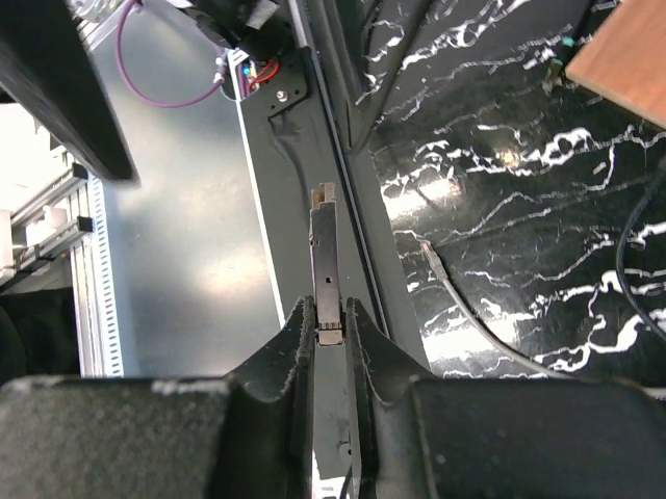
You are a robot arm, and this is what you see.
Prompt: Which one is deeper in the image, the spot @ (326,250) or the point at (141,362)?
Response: The point at (141,362) sits farther back.

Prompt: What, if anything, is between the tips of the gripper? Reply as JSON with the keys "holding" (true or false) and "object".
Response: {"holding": true, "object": "slim dark metallic piece"}

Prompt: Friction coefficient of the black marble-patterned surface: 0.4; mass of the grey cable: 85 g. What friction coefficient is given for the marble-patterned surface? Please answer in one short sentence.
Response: The marble-patterned surface has a friction coefficient of 0.4.

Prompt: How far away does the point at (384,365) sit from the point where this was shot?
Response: Roughly 3.4 inches from the viewpoint.

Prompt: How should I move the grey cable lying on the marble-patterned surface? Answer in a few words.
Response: Gently, without sharp bends

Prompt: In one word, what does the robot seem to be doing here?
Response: Gripping

